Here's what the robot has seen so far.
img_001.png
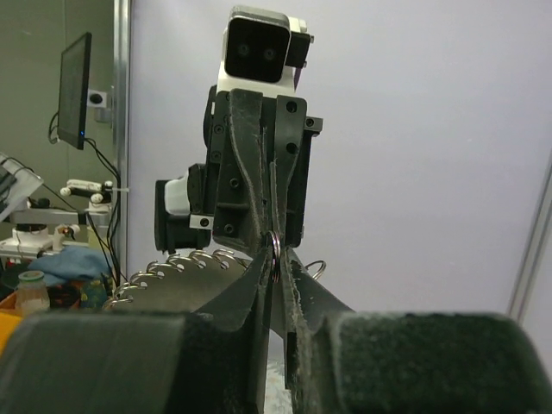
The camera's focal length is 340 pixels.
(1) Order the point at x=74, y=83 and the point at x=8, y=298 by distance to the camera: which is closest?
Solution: the point at x=74, y=83
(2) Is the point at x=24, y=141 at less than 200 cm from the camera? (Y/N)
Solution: N
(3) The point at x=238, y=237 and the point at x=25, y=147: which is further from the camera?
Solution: the point at x=25, y=147
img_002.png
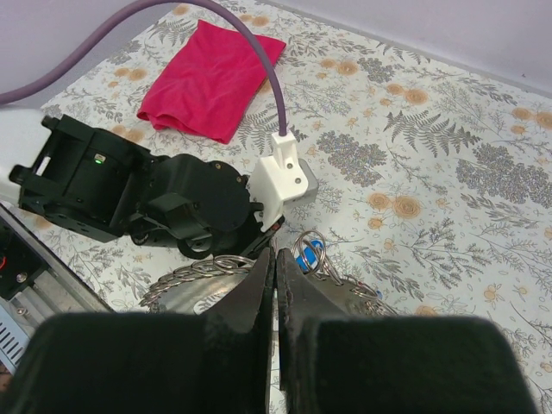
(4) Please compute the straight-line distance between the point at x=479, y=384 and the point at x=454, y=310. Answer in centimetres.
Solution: 45.8 cm
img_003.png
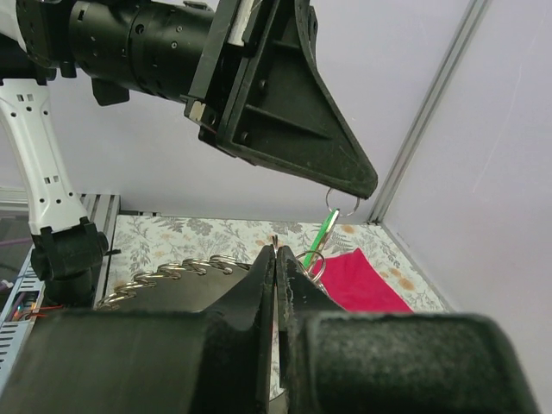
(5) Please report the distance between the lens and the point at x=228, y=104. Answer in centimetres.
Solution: 17.6 cm
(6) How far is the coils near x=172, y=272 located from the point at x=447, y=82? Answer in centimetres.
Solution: 88.7 cm
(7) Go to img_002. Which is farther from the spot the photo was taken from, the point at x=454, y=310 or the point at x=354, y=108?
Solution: the point at x=354, y=108
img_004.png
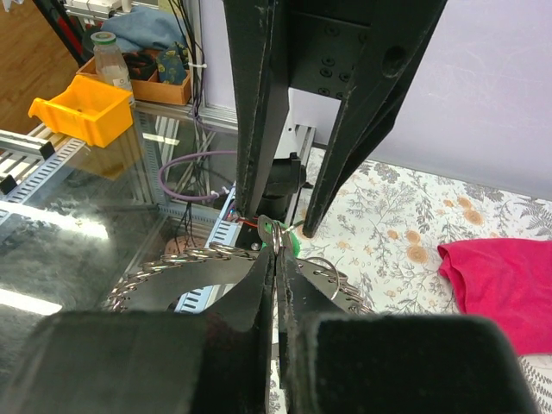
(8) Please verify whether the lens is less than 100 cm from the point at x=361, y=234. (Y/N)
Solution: Y
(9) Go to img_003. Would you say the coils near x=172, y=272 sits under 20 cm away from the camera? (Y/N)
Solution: Y
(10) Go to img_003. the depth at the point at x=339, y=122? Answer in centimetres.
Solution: 18.0 cm
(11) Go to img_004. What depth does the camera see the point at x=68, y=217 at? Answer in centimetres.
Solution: 58.0 cm
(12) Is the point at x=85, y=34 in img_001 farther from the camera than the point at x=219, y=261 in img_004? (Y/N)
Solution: Y
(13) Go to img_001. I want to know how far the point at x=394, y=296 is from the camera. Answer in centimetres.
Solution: 87.3 cm
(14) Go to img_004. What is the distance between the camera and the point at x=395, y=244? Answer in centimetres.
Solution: 61.9 cm
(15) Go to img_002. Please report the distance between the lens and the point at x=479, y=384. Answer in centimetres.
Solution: 3.0 cm
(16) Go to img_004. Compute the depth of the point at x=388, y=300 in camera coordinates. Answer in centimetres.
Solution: 54.0 cm
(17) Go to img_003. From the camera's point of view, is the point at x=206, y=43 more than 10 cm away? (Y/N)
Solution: Y
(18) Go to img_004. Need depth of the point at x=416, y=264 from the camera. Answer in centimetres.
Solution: 59.3 cm
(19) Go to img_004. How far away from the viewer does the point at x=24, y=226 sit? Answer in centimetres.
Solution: 55.8 cm
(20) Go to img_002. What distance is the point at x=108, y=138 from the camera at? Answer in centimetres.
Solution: 26.9 cm
